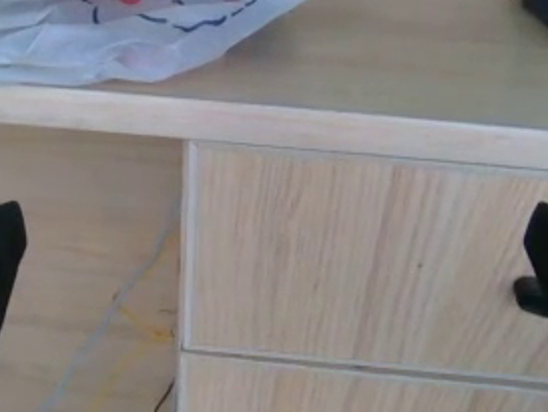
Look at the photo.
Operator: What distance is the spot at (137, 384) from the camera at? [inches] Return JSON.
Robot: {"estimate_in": 39.0}
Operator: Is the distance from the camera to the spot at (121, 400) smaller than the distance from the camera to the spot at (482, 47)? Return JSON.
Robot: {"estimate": false}
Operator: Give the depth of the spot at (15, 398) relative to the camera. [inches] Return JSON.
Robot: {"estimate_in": 40.7}
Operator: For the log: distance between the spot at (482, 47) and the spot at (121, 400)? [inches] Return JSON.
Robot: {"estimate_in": 33.8}
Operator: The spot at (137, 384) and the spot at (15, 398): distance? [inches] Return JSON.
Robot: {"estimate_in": 8.8}
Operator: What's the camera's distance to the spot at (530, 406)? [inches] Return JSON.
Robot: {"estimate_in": 13.7}
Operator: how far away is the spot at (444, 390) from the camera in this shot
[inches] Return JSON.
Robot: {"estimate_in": 13.6}
